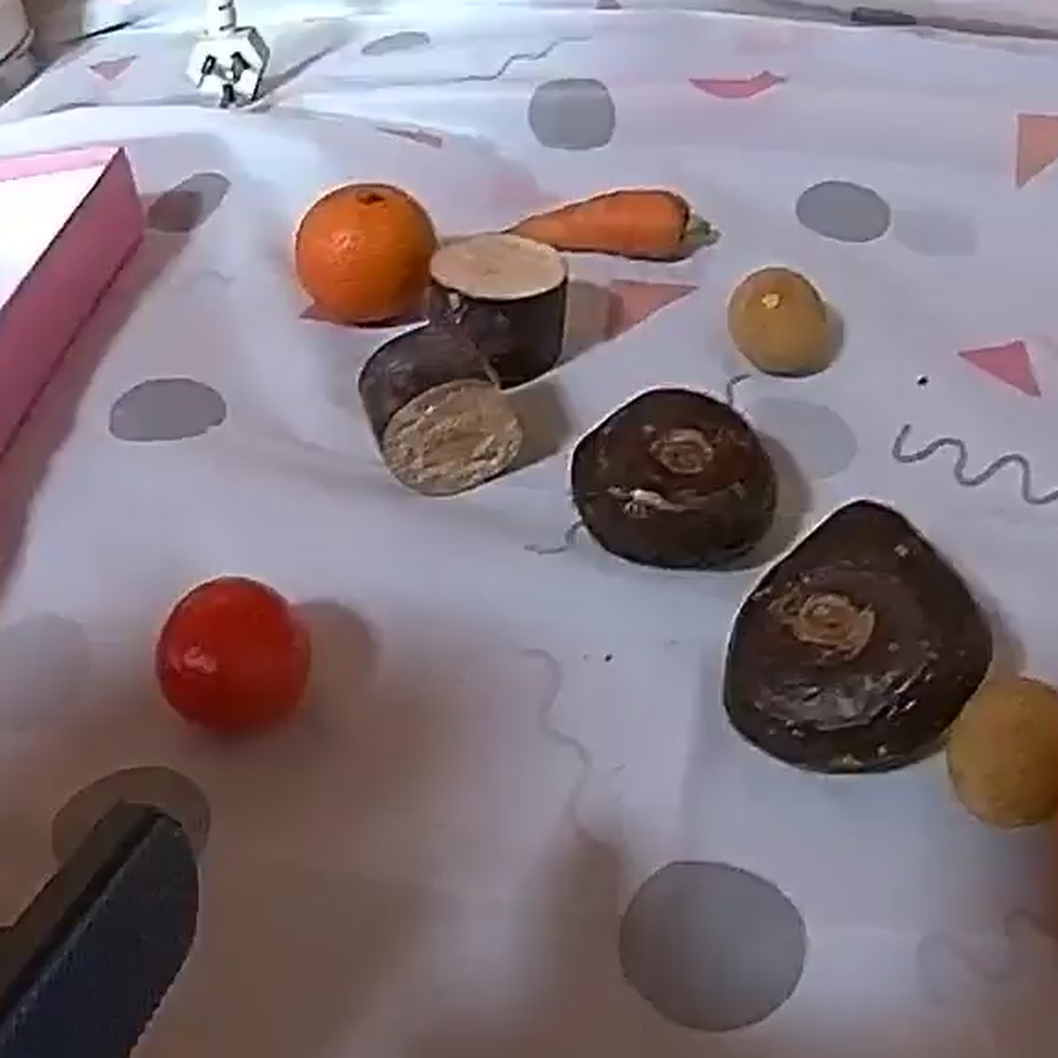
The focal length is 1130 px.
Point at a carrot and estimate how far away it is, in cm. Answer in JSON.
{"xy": [618, 219], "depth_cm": 32.7}
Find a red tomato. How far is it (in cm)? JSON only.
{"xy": [234, 652], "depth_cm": 19.2}
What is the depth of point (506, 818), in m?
0.191
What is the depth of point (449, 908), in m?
0.177
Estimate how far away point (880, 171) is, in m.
0.371
